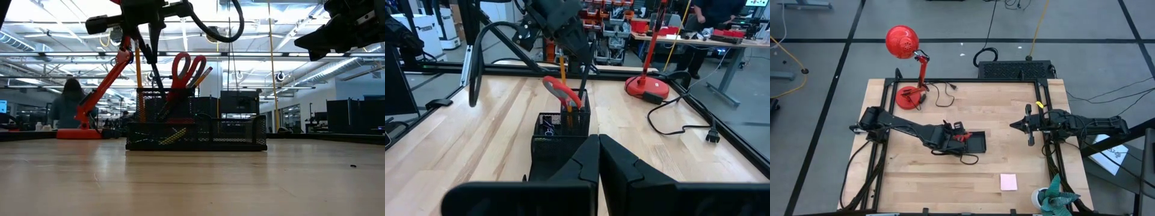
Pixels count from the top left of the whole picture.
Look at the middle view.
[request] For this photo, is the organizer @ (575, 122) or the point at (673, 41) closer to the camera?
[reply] The organizer @ (575, 122)
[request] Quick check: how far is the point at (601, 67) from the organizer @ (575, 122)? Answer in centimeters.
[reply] 53.5 centimeters
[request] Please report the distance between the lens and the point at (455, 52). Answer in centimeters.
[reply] 348.6 centimeters
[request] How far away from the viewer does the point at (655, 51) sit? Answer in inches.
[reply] 106.0 inches
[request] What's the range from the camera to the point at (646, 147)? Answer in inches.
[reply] 16.3 inches
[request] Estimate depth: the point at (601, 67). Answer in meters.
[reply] 0.833 meters
